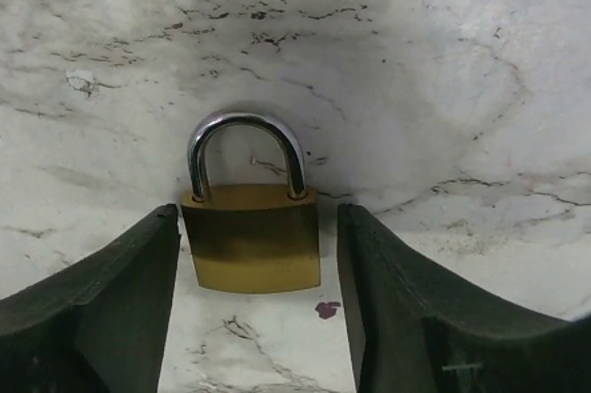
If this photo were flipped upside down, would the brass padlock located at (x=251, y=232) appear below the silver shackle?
no

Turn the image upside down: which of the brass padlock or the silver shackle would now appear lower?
the silver shackle

